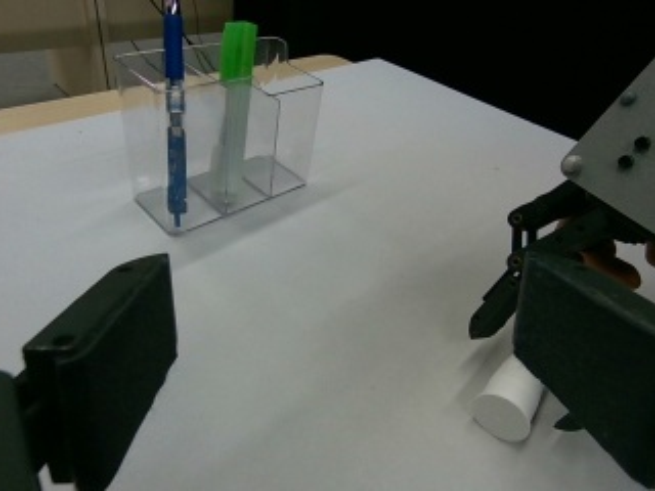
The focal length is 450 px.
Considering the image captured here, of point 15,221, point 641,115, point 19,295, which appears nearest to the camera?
point 641,115

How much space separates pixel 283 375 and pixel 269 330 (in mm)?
30

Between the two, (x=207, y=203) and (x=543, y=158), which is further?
(x=543, y=158)

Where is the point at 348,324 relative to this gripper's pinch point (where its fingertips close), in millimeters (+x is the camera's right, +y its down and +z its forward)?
(7, 38, 147)

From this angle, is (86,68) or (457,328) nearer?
(457,328)

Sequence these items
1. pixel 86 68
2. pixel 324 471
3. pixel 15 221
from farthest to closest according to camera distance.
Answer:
pixel 86 68 → pixel 15 221 → pixel 324 471

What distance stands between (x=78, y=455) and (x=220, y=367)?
16.3 cm

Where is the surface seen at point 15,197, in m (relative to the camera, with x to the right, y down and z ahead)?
(-0.218, -0.034, 0.300)

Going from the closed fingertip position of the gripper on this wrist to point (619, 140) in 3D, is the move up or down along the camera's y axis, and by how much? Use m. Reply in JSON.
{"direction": "up", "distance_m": 0.045}

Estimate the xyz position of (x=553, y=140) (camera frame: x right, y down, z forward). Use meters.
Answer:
(0.265, -0.124, 0.529)

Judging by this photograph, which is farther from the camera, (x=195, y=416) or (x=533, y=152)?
(x=533, y=152)

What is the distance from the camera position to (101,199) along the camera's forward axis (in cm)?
31.4

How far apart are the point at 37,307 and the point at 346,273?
18.1 centimetres

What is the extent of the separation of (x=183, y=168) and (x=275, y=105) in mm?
73

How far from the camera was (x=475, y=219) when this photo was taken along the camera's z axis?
369 millimetres

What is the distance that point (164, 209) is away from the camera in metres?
0.29

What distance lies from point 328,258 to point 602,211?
0.16 meters

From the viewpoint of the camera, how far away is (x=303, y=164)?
0.35 meters

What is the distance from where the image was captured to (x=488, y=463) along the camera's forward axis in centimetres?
20.9

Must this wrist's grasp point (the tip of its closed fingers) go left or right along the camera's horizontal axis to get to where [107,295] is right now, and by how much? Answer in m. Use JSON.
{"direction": "left", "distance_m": 0.045}

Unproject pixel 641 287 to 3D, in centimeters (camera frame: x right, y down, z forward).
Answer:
(23.2, 3.1, 33.4)

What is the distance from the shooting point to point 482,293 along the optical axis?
30.0 cm

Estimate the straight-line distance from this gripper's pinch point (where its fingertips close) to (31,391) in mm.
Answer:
72

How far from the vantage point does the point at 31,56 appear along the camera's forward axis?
2.11 meters

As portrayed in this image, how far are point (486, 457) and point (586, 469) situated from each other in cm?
4.9

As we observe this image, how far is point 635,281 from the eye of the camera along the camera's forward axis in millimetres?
226

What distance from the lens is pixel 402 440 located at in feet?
0.69
